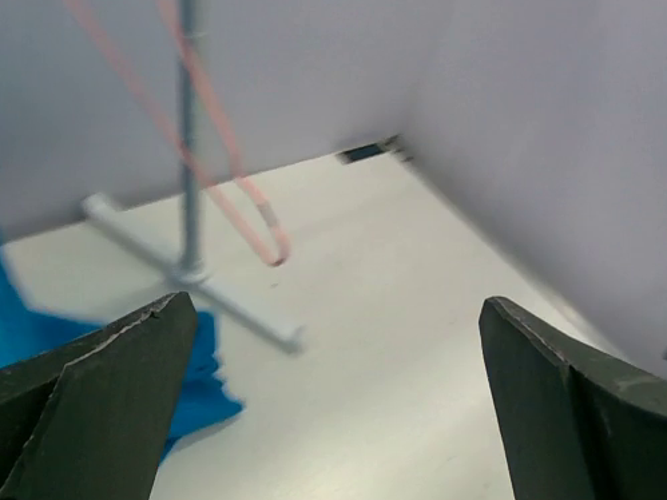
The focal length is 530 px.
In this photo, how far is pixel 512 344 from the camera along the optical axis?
0.120 metres

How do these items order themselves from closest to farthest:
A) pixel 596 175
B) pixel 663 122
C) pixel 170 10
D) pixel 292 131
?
1. pixel 170 10
2. pixel 663 122
3. pixel 596 175
4. pixel 292 131

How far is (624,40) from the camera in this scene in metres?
0.715

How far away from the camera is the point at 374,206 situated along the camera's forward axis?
3.002 feet

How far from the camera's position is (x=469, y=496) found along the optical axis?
60.7 centimetres

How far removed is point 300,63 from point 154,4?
24.7 cm

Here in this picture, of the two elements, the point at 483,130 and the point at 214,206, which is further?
the point at 483,130

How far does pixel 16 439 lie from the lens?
7.7 cm

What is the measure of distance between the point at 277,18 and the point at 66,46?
10.63 inches

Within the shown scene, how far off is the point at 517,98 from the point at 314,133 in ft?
1.154

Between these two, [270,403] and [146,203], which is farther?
[146,203]

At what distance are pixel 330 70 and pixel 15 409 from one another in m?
0.829

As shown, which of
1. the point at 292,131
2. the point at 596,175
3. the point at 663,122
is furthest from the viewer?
the point at 292,131

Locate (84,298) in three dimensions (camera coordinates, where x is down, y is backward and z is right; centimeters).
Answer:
(6.1, -66.7, -31.1)

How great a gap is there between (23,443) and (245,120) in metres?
0.775

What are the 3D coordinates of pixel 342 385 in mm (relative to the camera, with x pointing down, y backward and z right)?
(172, -668, 12)

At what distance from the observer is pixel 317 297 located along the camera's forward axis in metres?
0.753

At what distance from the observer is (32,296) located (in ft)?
2.138

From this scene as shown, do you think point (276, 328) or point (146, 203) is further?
point (146, 203)

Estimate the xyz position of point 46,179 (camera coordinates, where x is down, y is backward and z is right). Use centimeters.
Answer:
(-9.1, -68.7, -37.1)

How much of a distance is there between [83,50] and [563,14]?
0.663m

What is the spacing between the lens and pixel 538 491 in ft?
0.340

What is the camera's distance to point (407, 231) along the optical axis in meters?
0.890
